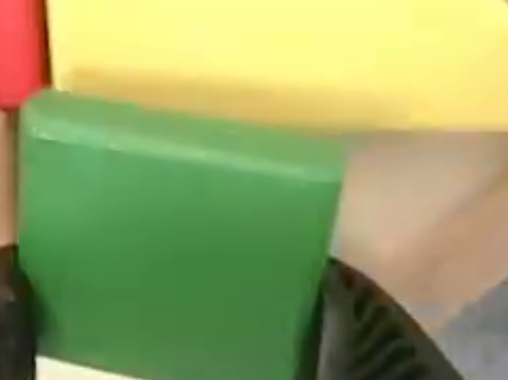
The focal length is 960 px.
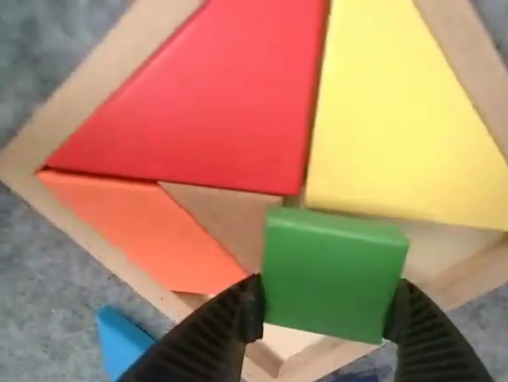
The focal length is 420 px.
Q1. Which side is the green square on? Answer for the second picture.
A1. right

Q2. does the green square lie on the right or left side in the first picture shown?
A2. left

